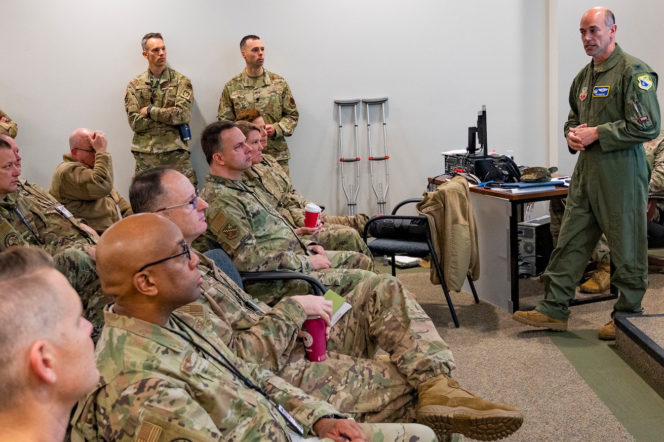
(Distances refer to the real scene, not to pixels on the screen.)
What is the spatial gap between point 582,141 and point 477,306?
49.7 inches

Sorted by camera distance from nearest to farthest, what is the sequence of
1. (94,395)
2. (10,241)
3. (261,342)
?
(94,395)
(261,342)
(10,241)

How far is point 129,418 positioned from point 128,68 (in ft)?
18.3

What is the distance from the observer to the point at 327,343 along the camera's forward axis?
9.03 feet

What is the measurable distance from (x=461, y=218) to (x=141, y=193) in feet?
7.04

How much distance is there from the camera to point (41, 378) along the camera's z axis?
1088 millimetres

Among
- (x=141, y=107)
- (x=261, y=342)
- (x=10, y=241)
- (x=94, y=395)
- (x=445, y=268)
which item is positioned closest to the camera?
(x=94, y=395)

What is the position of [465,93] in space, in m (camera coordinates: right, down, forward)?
(1.18, -1.12, 6.78)

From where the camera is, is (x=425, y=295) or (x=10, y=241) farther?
(x=425, y=295)

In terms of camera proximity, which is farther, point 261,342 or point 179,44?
point 179,44

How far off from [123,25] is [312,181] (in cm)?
201

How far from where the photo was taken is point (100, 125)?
268 inches

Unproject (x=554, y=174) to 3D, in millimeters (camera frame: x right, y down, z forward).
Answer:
(1445, -305, 4953)

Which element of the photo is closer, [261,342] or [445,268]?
[261,342]

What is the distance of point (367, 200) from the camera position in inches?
274

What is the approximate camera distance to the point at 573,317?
4.28m

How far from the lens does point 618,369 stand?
3499mm

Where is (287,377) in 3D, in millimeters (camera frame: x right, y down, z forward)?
(-135, 484, 2388)

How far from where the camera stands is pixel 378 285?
2.82 meters

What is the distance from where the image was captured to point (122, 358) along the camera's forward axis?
1638 mm

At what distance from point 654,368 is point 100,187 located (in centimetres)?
332

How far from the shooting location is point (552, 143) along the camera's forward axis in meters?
6.56

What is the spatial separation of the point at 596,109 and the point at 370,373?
221 centimetres
